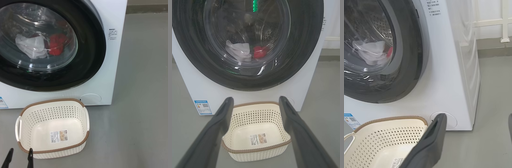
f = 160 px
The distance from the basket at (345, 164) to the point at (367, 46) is 0.424 m.
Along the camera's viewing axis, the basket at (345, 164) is 0.582 m out.
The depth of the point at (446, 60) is 0.483 m.
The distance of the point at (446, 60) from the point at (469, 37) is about 0.244 m.
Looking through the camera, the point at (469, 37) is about 0.660 m away.
